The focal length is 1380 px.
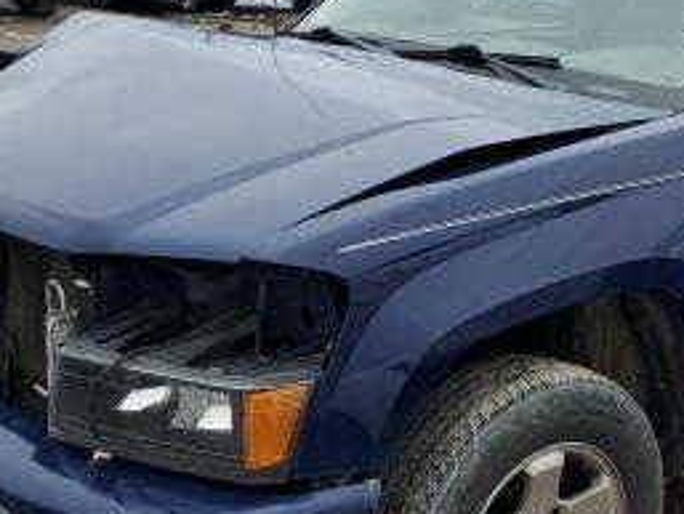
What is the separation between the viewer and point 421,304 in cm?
256

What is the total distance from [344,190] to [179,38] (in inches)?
46.1

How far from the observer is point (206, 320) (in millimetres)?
2653

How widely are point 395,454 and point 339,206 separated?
0.49m

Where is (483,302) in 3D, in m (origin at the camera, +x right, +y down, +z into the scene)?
(0.27, 0.09, 2.64)

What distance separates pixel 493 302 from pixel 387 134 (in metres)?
0.42

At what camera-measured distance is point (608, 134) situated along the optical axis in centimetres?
294

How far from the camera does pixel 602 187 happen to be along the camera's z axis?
2.84m

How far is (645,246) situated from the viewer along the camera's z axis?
289 cm

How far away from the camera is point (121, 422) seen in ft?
8.31

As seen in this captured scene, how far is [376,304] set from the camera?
2514 millimetres

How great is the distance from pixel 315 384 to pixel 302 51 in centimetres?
134

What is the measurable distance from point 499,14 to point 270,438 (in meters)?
1.72

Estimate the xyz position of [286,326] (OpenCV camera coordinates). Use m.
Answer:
(-0.10, 0.13, 2.60)

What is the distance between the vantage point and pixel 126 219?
261 centimetres

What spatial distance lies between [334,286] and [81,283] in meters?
0.54

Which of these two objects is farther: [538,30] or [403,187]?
[538,30]

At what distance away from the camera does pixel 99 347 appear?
259cm

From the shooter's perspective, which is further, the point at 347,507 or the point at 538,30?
the point at 538,30

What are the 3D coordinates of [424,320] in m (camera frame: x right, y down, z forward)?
(0.15, 0.12, 2.57)
